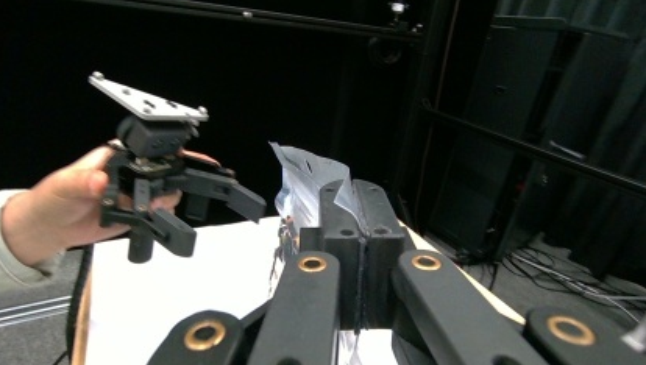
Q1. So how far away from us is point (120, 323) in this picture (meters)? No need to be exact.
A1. 0.41 meters

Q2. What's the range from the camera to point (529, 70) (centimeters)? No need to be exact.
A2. 138 centimeters

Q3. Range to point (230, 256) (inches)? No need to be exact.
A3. 21 inches

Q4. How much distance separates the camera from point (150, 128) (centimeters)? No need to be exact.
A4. 29 centimeters

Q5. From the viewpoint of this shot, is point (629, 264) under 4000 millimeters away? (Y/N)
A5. Y

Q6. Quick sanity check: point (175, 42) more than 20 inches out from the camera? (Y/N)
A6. Y

